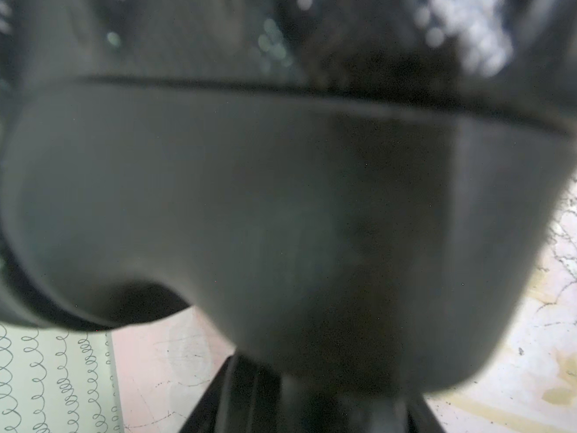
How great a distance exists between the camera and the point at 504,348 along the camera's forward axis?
0.664 feet

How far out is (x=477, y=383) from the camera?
21.4 centimetres

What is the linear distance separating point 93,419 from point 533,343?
20.27 inches

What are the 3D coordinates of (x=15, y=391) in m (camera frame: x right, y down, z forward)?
(-0.304, 0.183, 0.362)

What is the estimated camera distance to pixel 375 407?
0.170 feet

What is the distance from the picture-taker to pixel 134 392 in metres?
0.402

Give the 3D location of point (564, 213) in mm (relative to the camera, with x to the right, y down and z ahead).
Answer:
(182, -2, 179)

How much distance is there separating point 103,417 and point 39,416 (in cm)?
7.9

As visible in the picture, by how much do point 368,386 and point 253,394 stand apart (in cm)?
2.4

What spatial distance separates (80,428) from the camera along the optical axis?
411 mm

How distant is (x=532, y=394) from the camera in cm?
19.9

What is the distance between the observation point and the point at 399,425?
0.215 ft

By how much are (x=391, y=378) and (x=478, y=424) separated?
243 mm

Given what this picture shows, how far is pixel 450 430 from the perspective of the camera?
0.226 metres

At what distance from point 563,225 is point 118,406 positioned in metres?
0.541

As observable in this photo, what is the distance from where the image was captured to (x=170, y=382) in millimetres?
369

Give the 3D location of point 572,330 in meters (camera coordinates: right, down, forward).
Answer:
(0.190, 0.071, 0.184)
